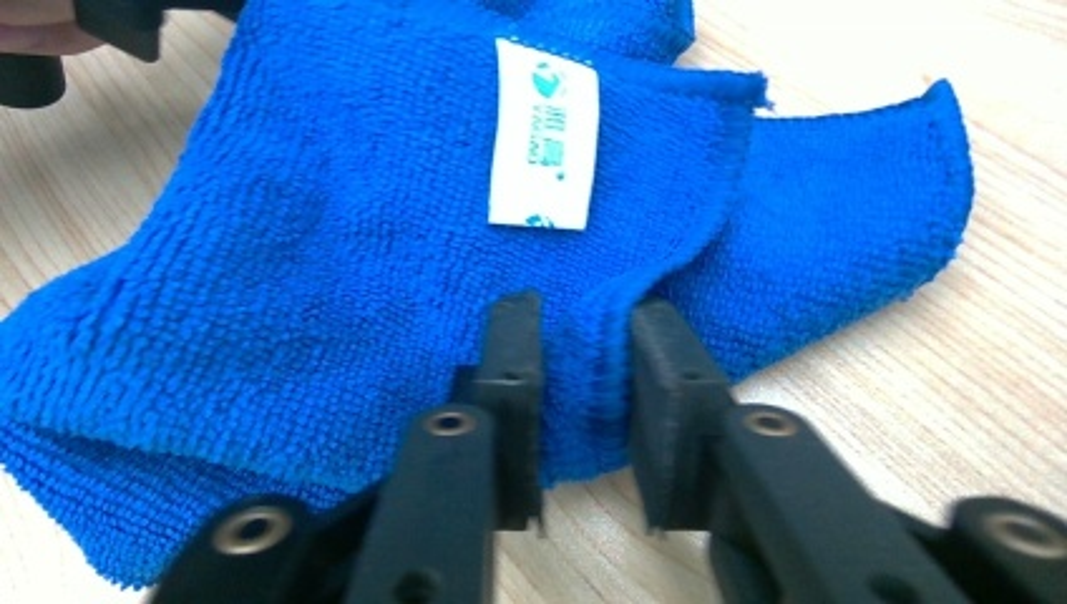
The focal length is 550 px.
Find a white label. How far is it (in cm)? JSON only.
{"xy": [549, 86], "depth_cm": 9.6}
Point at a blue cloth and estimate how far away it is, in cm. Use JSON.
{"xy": [225, 363], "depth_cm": 7.8}
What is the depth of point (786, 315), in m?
0.094
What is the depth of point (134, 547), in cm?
8.0
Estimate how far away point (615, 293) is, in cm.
9.1
